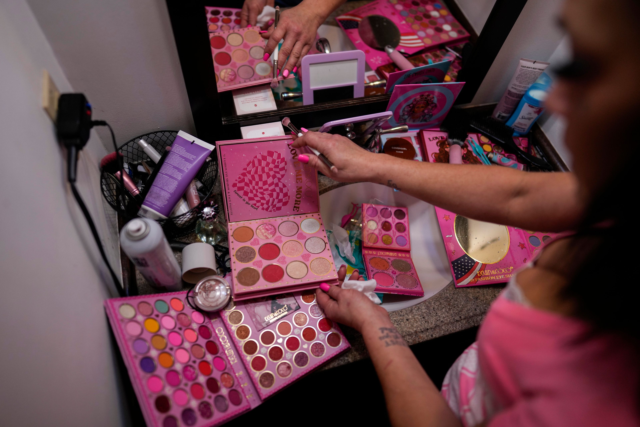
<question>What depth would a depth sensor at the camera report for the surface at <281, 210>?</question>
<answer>Approximately 72.5 centimeters.</answer>
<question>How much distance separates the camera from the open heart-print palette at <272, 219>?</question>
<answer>Around 72.1 centimeters.</answer>
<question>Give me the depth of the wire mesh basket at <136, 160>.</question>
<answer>Looks like 73.1 centimeters.</answer>
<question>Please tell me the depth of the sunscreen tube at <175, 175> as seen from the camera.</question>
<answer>Looks like 66.0 centimeters.</answer>
